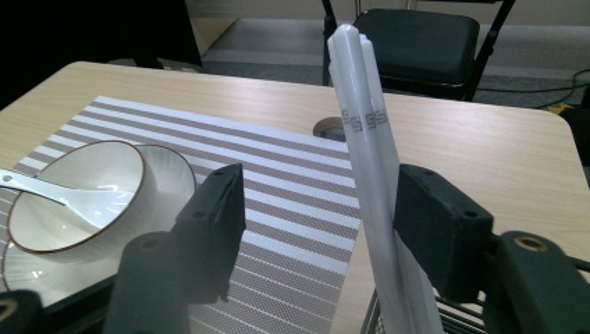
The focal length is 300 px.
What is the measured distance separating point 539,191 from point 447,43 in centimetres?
71.9

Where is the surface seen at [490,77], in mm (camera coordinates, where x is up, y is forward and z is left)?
(418, 1412, -925)

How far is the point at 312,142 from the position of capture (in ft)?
1.176

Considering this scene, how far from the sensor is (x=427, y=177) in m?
0.083

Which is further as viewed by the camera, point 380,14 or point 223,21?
point 223,21

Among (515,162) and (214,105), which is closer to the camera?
(515,162)

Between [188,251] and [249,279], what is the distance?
0.679 feet

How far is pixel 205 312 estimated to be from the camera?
0.249 meters

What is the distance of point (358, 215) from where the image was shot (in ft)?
0.947

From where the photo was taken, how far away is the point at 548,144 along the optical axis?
314mm

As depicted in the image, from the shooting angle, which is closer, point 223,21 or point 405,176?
point 405,176

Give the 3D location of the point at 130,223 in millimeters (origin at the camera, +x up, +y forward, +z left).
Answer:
(-46, 243, 132)

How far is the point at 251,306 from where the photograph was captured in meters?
0.247

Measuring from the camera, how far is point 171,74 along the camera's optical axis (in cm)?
50.5

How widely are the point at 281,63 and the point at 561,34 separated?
1.330 m

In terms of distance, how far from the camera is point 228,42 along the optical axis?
76.89 inches

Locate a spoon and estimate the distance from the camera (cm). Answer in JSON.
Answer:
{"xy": [42, 184], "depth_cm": 26.9}

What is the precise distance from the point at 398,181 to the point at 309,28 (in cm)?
204.3
